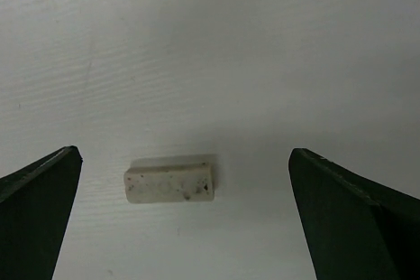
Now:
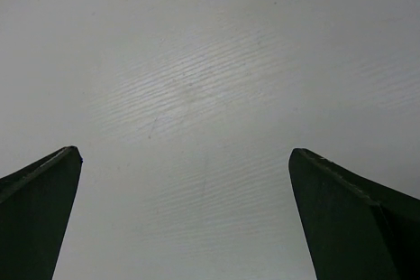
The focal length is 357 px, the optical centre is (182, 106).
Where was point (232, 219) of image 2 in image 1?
[125, 118]
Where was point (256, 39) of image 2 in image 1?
out of view
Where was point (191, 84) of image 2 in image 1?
out of view
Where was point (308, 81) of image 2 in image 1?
out of view
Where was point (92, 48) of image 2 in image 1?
out of view
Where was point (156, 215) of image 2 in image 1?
[18, 110]
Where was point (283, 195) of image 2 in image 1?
[197, 90]
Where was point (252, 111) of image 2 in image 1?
out of view
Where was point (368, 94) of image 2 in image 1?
out of view
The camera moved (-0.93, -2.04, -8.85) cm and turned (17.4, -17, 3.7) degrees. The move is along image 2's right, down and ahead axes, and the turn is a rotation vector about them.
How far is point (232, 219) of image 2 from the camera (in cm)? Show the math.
Match in image 1: (125, 118)
Lens distortion: small
Without the rotation = (125, 118) rotated by (-17.4, 17, -3.7) degrees = (237, 232)
Disparity in y = 232 - 219 = 13 px
Pixels from centre = 232 - 106 = 126 px
Depth = (focal length * move down - pixels from centre * move ahead) / disparity = (357 * (-2.04) - 126 * (-8.85)) / 13 = (-728.28 - (-1115.1)) / 13 = 386.82 / 13 = 29.8 cm
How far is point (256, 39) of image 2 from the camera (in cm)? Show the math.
Match in image 1: out of view, so can't triangulate
Depth ~ 28.9 cm
